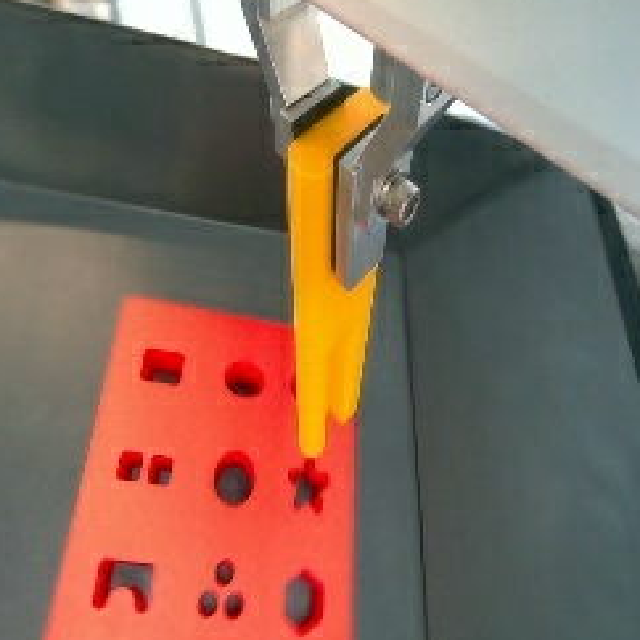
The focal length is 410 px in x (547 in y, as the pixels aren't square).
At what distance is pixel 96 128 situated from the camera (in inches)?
16.41

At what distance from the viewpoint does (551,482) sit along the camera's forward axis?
366mm

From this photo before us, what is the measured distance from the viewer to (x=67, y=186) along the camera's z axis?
45.8 centimetres

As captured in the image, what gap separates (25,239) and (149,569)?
298 millimetres

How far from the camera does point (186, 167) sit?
450mm

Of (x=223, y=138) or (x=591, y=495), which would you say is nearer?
(x=591, y=495)

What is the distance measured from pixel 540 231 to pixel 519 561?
24.9 centimetres

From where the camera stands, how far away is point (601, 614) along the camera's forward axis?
321 mm

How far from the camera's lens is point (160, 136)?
1.397 ft

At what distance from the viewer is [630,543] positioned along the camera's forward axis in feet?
1.060

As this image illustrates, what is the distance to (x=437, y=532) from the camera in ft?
1.358

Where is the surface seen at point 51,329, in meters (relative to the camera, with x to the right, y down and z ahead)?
(-0.272, 0.007, 0.411)

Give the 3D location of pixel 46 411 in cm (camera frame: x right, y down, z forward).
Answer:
(-26.0, 6.5, 38.5)

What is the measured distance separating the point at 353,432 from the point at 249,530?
0.380 feet

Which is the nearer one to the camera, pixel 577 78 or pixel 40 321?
pixel 577 78

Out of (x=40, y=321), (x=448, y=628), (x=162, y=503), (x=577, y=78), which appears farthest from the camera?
(x=40, y=321)

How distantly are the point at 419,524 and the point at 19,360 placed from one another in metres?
0.419

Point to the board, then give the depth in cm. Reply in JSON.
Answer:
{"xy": [183, 487], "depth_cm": 34.5}
